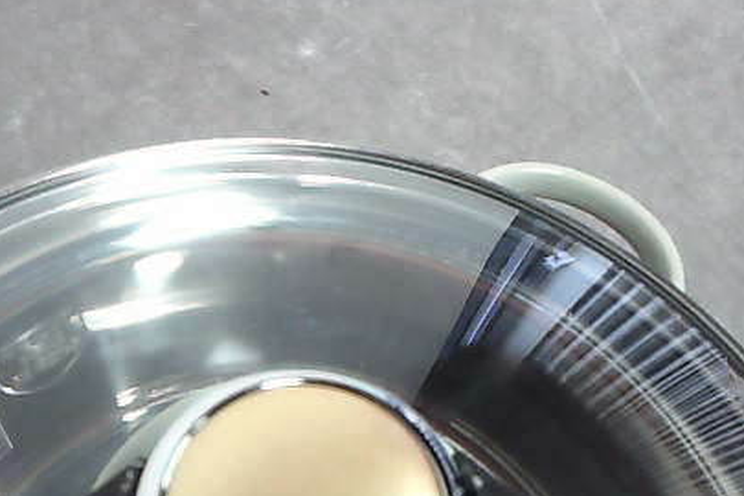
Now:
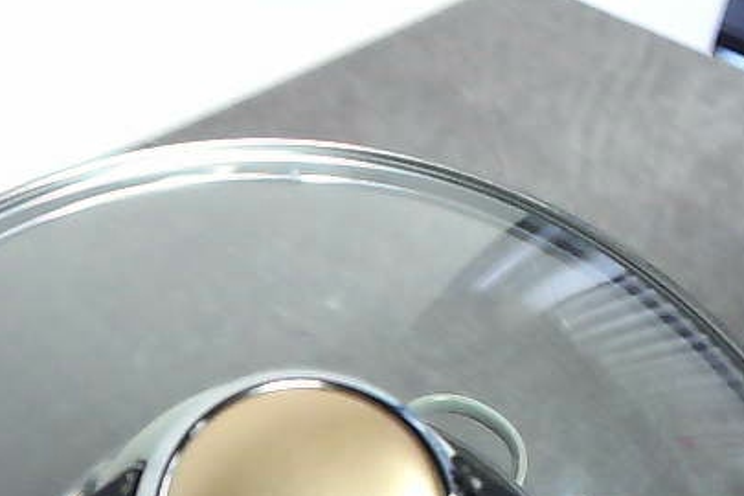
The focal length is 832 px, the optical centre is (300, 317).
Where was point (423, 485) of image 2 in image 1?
moved
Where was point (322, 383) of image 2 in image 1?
moved
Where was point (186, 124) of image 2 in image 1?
out of view
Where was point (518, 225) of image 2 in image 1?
moved
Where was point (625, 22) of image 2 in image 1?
out of view
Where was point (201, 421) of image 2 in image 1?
moved
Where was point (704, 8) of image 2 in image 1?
out of view
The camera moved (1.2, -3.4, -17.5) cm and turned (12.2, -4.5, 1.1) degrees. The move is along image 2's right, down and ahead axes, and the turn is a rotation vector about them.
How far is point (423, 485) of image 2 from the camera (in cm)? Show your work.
Match in image 1: it moved, so can't triangulate
Depth by eye ≈ 10.5 cm
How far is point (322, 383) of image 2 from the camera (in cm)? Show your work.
Match in image 1: it moved, so can't triangulate
Depth by eye ≈ 11.4 cm
